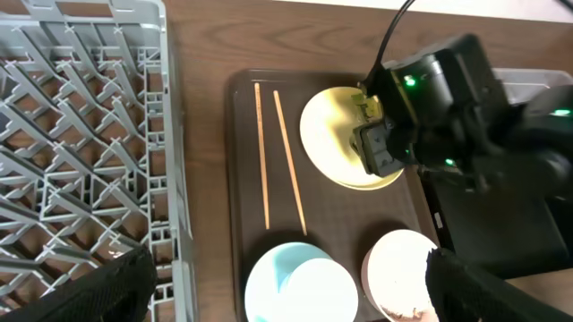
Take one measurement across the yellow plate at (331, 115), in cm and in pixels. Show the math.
True size ≈ 17.8 cm
Opposite edges: (318, 93), (370, 190)
Size in pixels = √((370 - 318)² + (190 - 93)²) = 110 px
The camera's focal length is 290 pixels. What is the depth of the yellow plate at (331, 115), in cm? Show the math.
Depth = focal length × true size / size in pixels = 290 × 17.8 / 110 = 46.9 cm
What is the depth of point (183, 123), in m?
0.436
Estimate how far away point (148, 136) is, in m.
0.400
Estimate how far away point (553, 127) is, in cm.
19.2
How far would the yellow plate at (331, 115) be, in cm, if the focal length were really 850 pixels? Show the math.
Depth = focal length × true size / size in pixels = 850 × 17.8 / 110 = 137.5 cm
